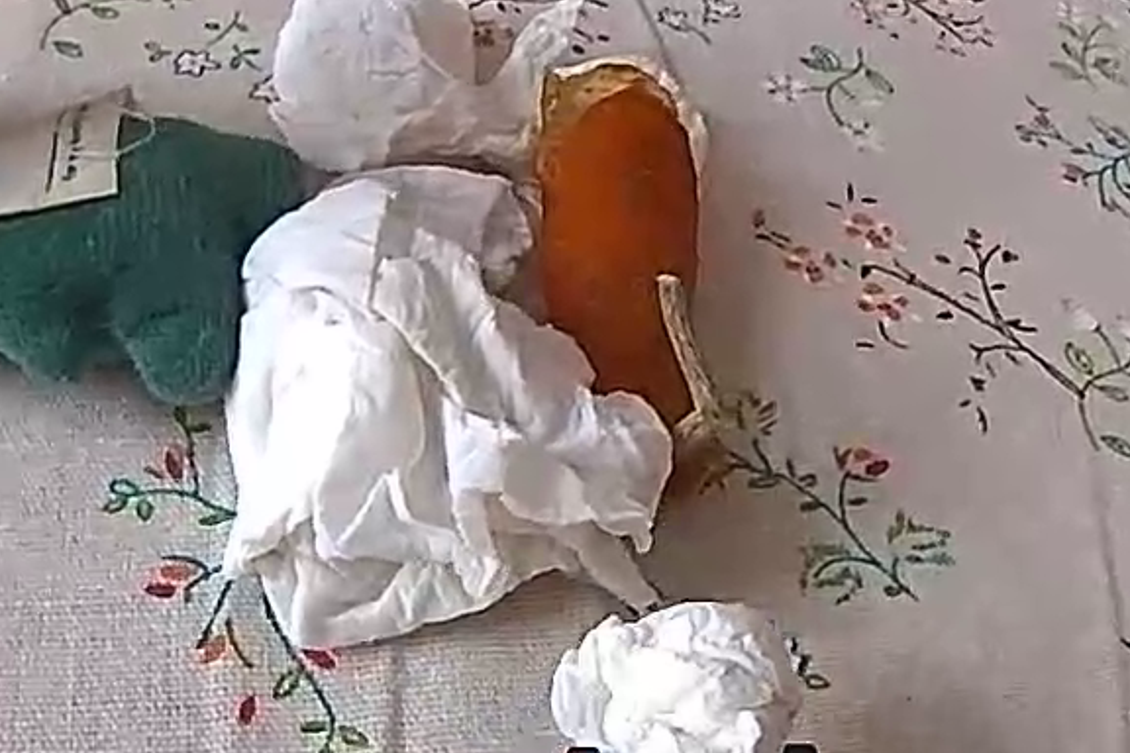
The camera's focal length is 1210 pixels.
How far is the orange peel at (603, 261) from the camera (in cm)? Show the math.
Physical size: about 2.6 cm
Opposite edges: (530, 265), (696, 257)
Size in the image = sqrt((696 - 530)^2 + (265 - 257)^2) = 166 px
Depth = focal length * physical size / size in the image = 1210 * 2.6 / 166 = 19.0 cm
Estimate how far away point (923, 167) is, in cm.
24.7
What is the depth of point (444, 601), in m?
0.150
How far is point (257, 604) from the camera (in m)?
0.149
